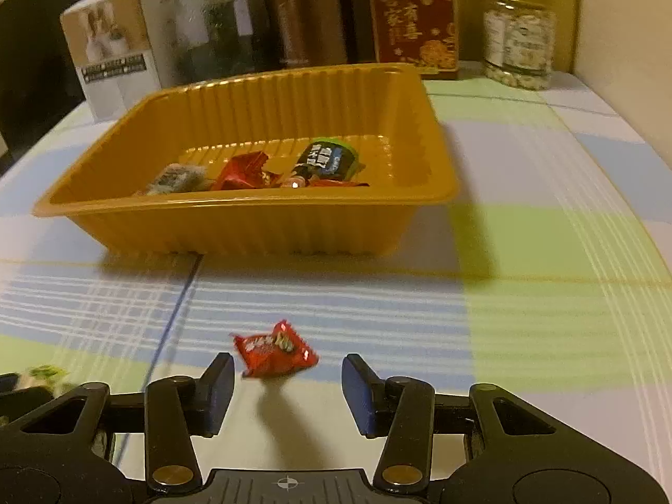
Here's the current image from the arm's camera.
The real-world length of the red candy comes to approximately 34 mm.
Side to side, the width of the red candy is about 23 mm.
